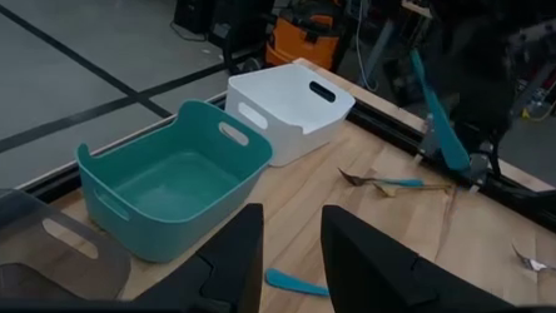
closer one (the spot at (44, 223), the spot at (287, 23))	The spot at (44, 223)
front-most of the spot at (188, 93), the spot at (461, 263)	The spot at (461, 263)
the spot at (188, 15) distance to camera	320.7 centimeters
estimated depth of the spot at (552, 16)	33.3 centimeters
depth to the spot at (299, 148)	60.9 centimeters
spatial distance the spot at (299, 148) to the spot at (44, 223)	36.7 centimeters
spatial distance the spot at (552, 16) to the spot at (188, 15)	318.9 centimeters
